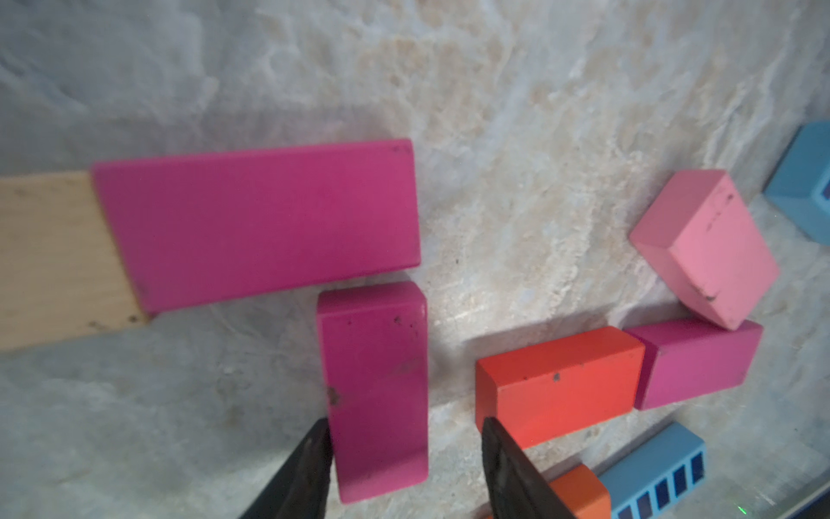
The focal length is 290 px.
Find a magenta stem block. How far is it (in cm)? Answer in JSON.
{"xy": [372, 368], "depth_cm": 7.9}
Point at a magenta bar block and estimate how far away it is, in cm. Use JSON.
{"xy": [256, 225], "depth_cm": 6.2}
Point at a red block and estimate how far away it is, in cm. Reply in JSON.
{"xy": [560, 381], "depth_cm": 9.8}
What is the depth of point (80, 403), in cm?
7.6
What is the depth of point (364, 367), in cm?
7.8
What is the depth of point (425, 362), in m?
0.082
